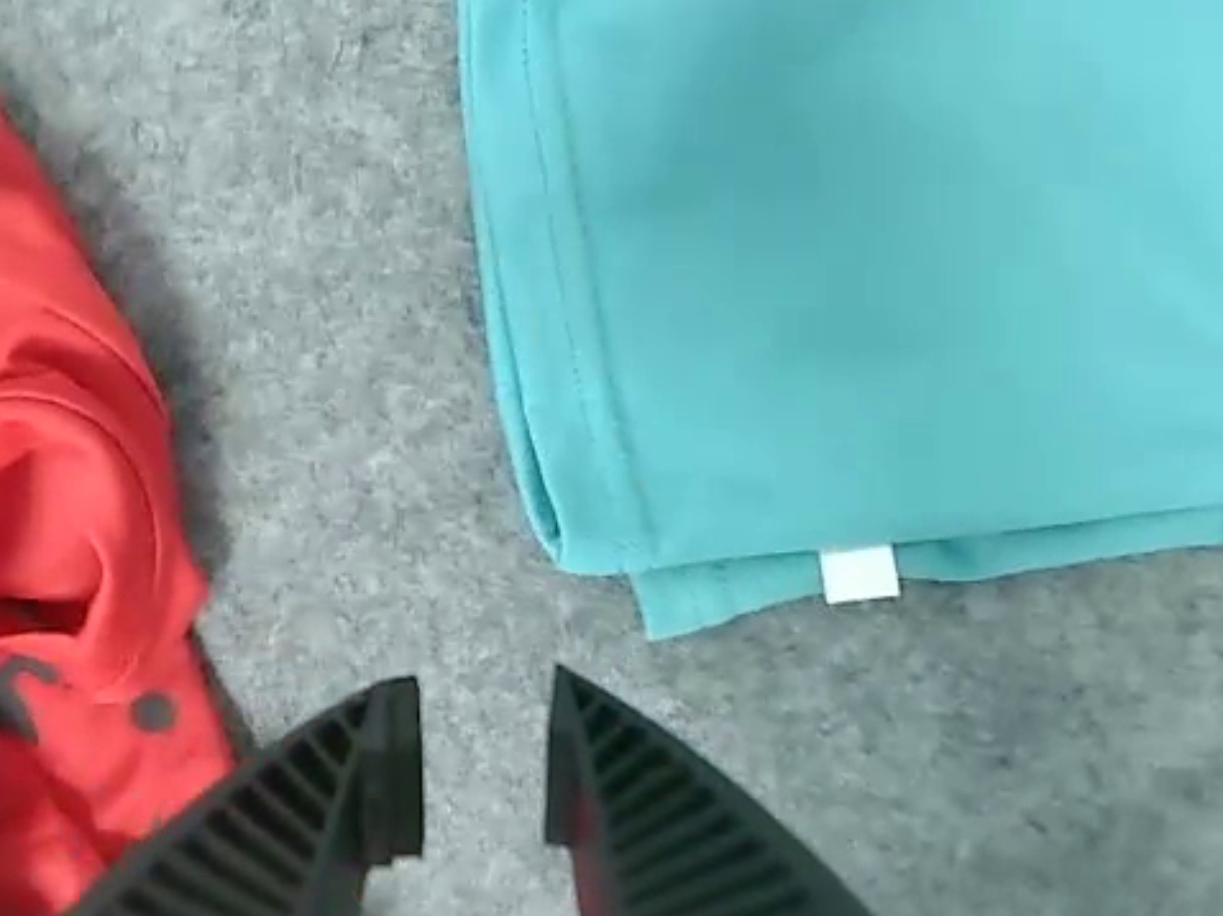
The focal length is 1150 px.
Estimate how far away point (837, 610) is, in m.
0.238
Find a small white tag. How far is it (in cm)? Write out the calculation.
Position in the image: (860, 574)
Edges: (823, 579), (897, 570)
Size in pixels = √((897 - 823)² + (579 - 570)²) = 75 px
Actual size ≈ 1.4 cm
Depth = focal length · actual size / size in pixels = 1150 · 1.4 / 75 = 21.5 cm
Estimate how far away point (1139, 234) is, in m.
0.226
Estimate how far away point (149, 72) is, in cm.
24.9
